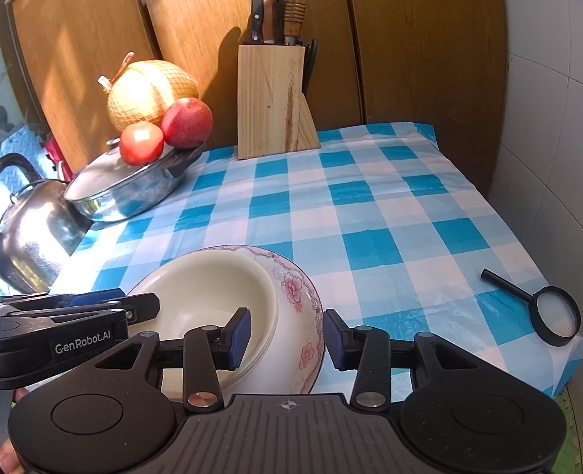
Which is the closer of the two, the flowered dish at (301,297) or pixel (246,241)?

flowered dish at (301,297)

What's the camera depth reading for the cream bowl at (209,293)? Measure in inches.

8.0

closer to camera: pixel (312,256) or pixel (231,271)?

pixel (231,271)

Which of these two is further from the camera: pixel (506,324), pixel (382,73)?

pixel (382,73)

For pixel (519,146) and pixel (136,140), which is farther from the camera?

pixel (519,146)

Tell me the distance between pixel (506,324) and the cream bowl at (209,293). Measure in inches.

10.0

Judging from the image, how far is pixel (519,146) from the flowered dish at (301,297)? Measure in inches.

25.8

